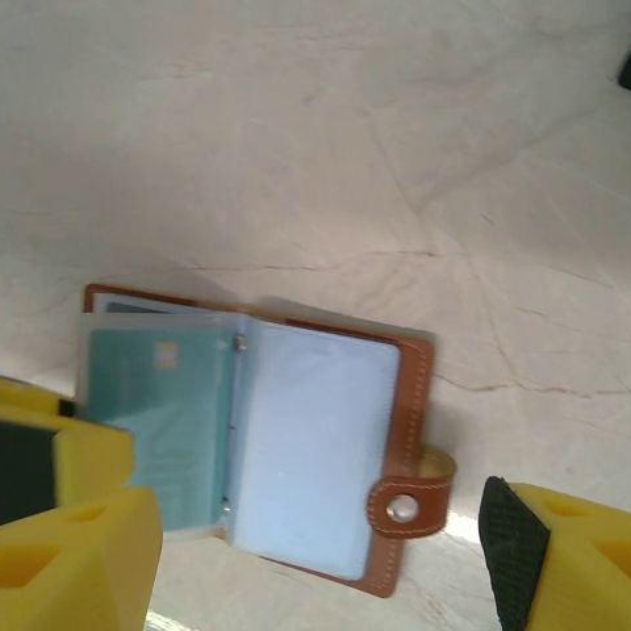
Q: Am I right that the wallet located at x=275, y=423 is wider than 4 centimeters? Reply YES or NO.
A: YES.
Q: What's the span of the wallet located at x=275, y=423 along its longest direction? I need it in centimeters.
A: My estimate is 14.1 centimeters.
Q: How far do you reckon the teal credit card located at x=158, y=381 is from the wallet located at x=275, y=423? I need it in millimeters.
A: About 49 millimeters, straight-line.
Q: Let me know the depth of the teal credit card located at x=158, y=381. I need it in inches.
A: Estimated at 8.0 inches.
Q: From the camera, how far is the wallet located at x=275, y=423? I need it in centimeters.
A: The depth is 20.5 centimeters.
